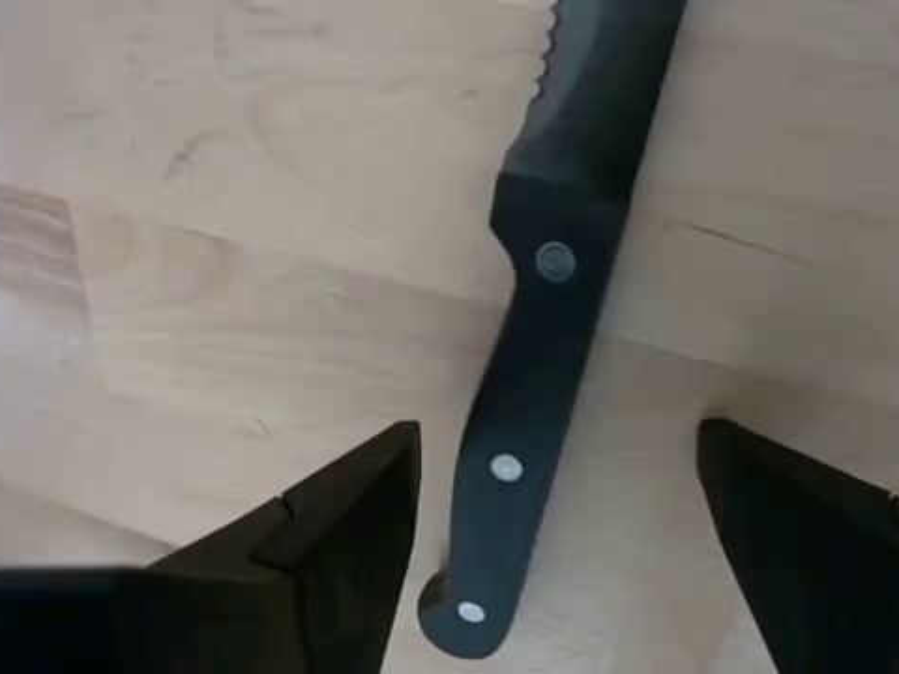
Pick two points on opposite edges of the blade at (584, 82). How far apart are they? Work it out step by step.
Physical size ≈ 1.4 cm
Endpoints: (546, 72), (656, 103)
Size in pixels = √((656 − 546)² + (103 − 72)²) = 114 px
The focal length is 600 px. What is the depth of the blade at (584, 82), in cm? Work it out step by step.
Distance = focal length × physical size / size in pixels = 600 × 1.4 / 114 = 7.4 cm
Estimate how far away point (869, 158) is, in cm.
6.9
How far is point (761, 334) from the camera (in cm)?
8.2
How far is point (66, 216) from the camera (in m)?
0.10
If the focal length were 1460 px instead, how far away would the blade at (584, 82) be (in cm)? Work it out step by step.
Distance = focal length × physical size / size in pixels = 1460 × 1.4 / 114 = 17.9 cm
